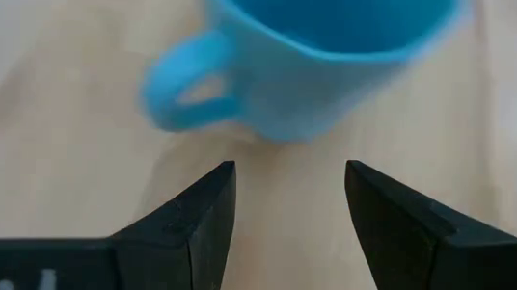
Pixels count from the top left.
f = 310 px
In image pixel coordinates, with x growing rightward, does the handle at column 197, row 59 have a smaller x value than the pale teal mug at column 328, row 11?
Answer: yes
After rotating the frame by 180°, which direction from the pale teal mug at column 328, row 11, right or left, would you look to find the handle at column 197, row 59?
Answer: right
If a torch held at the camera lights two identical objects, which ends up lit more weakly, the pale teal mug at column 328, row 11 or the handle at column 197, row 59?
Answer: the pale teal mug
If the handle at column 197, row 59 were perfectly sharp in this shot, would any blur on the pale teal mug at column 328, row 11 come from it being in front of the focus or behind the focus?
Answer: behind the focus
